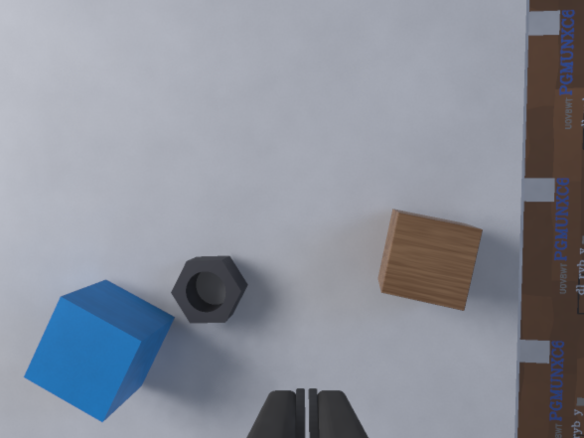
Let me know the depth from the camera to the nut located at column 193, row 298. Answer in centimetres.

around 27.0 cm

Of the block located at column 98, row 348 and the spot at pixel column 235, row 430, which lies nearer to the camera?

the block located at column 98, row 348

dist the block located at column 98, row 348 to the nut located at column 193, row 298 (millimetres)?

around 52 mm

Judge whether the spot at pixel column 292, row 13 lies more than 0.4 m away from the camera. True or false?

false

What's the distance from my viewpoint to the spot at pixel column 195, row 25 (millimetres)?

around 270 mm

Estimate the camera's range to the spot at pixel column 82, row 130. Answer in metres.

around 0.282 m

